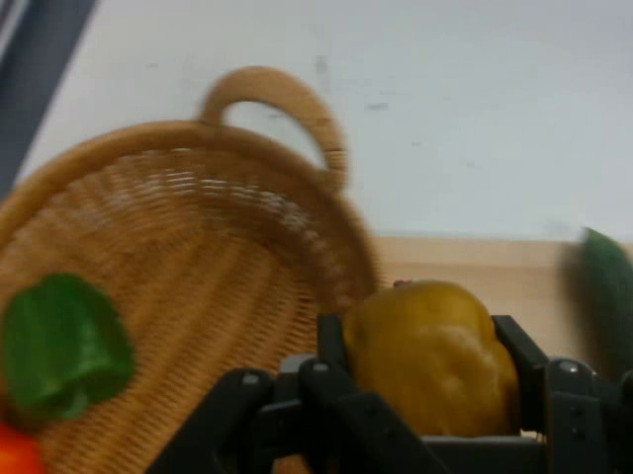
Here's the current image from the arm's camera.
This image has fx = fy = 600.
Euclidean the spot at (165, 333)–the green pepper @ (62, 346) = 7.6 cm.
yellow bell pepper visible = Yes.
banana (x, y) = Not in view.
